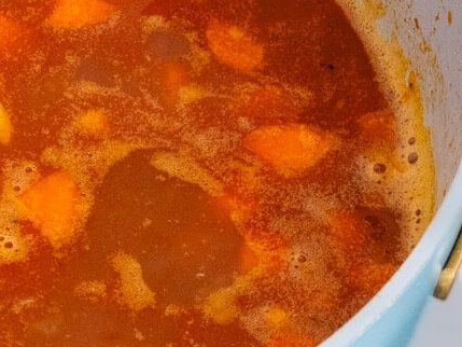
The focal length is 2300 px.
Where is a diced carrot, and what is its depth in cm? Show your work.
Position in the image: (290, 147)
Opposite edges: (243, 143), (332, 149)
Span in pixels = √((332 - 243)² + (149 - 143)²) = 89 px
Physical span ≈ 2.0 cm
Distance from the camera = focal length · physical span / span in pixels = 2300 · 2.0 / 89 = 51.7 cm
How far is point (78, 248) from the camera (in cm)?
49.5
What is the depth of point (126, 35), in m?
0.535
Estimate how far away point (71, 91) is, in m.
0.523
